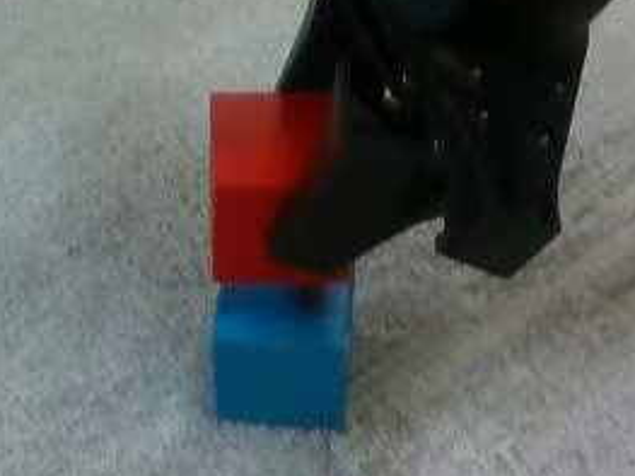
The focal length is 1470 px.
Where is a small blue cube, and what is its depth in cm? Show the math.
Location: (283, 337)
Edge pixels: (213, 357), (348, 357)
Apparent size = 348 - 213 = 135 px
True size ~ 3.7 cm
Distance = focal length * true size / apparent size = 1470 * 3.7 / 135 = 40.3 cm
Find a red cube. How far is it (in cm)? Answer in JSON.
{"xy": [266, 134], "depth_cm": 37.1}
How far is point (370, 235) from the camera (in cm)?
35.4
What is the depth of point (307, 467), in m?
0.401
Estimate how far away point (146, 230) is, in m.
0.466
